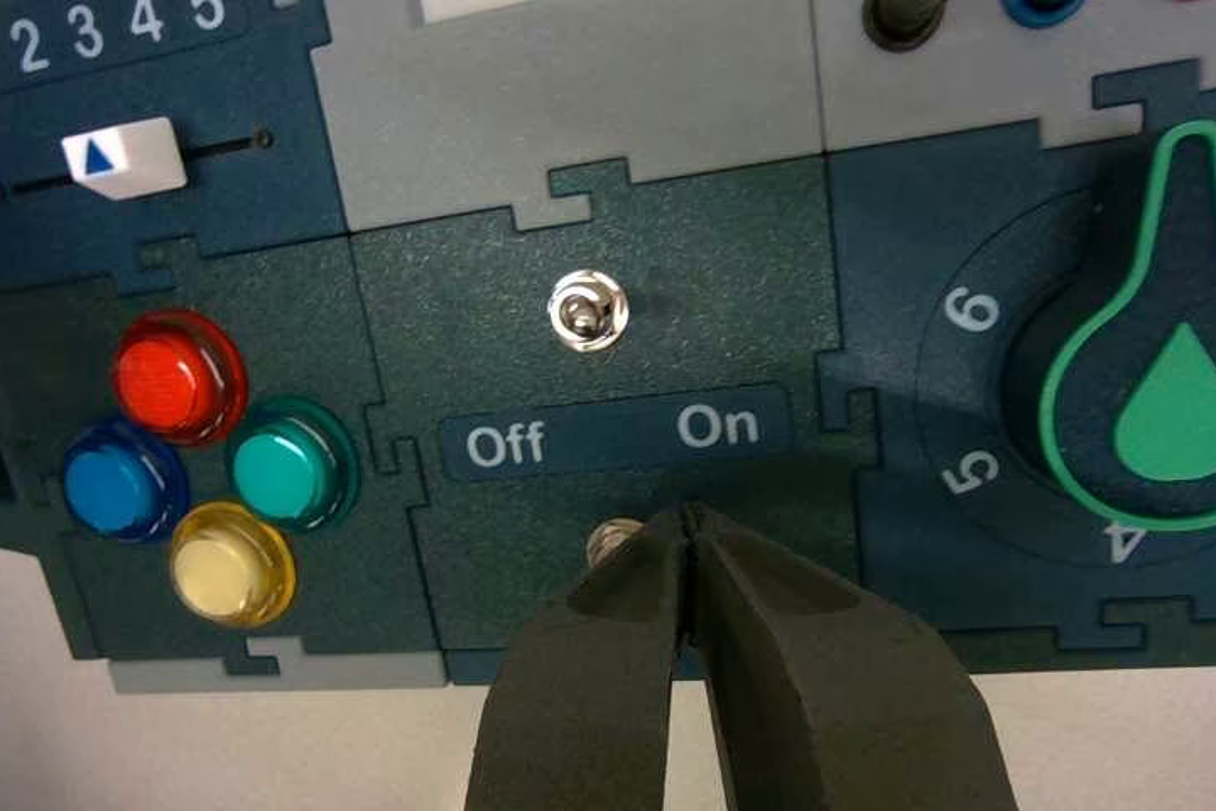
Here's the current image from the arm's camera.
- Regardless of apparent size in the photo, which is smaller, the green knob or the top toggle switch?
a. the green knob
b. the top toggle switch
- b
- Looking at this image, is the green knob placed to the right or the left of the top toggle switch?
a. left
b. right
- b
